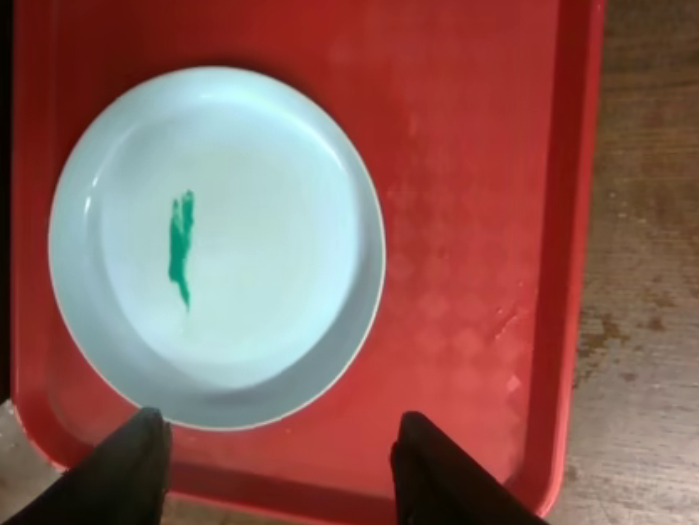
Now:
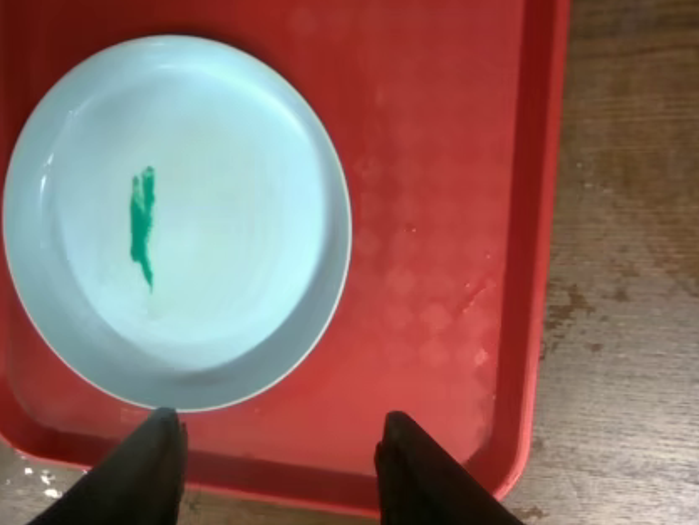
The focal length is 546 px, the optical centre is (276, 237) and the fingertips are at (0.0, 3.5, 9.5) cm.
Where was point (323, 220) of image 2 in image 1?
[356, 245]
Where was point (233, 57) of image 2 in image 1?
[271, 88]
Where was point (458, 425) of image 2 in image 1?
[490, 450]
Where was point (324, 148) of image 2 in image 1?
[358, 174]
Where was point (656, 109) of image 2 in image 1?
[690, 141]
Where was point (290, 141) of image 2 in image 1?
[325, 168]
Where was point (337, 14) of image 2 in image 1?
[374, 46]
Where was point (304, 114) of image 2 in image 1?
[339, 142]
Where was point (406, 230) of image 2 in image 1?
[438, 256]
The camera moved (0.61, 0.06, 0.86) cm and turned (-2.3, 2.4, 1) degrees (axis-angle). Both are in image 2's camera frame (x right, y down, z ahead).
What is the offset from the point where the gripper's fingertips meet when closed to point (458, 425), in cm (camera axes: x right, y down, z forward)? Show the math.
In image 1: (490, 450)
Lens distortion: small
Without the rotation = (490, 450) rotated by (2.3, -2.4, -1) degrees = (465, 419)
Disparity in x = 465 - 458 = 7 px, too small to triangulate
Depth ≈ 27.0 cm
Right of the camera = (x - centre x) * depth / focal length = (458 - 276) * 27.0 / 546 = 9.0 cm
Down from the camera = (y - centre y) * depth / focal length = (425 - 237) * 27.0 / 546 = 9.3 cm
From the fingertips = (right, down, depth) - fingertips = (9.0, 9.3, 27.0) - (0.0, 3.5, 9.5) = (9.0, 5.8, 17.5) cm
Would closing now pinch that exact spot? no
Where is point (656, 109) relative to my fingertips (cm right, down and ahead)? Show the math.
In image 1: (690, 141)
Lens distortion: small
Without the rotation = (690, 141) rotated by (2.3, -2.4, -1) degrees = (656, 115)
Disparity in y = 115 - 109 = 6 px, too small to triangulate
Depth ≈ 23.8 cm
Right of the camera ≈ 16.8 cm
Down from the camera ≈ -5.7 cm
From the fingertips = (right, down, depth) - fingertips = (16.8, -5.7, 23.8) - (0.0, 3.5, 9.5) = (16.8, -9.2, 14.3) cm
Would closing now pinch that exact spot? no
